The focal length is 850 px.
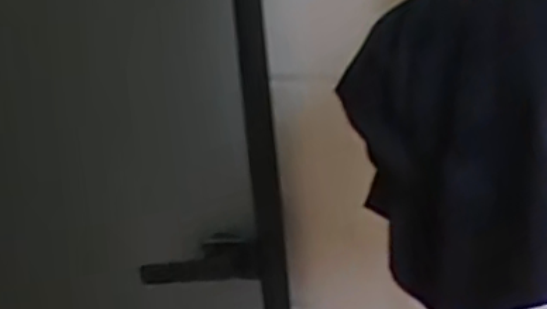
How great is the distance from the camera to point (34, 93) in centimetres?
87.8

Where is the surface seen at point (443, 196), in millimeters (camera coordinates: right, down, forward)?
(129, 32, 644)

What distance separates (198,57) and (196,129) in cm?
15.0

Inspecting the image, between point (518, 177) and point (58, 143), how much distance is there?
0.580 metres

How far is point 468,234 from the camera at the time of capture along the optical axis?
25.37 inches

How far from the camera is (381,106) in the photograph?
0.686 metres

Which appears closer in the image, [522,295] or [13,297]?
[522,295]

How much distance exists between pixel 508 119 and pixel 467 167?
4.6cm

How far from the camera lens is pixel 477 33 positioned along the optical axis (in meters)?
0.635

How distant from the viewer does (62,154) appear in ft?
3.406

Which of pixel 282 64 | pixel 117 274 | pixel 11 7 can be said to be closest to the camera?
pixel 11 7

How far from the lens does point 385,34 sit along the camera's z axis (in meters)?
0.689

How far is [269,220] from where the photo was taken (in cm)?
97.6

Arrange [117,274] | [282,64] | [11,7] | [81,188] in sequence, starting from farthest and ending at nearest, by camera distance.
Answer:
[117,274] → [81,188] → [282,64] → [11,7]

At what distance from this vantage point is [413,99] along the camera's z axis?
2.166ft

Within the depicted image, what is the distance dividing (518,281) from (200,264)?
0.455 metres

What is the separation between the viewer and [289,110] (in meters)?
0.947

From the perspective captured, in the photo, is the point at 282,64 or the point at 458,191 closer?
the point at 458,191

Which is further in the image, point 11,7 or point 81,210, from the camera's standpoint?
point 81,210

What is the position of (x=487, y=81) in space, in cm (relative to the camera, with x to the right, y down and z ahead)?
(15.7, -5.4, 62.5)

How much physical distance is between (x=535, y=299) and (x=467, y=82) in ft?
0.568

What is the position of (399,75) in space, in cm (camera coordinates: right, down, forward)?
(10.0, -6.2, 67.5)

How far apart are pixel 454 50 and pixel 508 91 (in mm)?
51
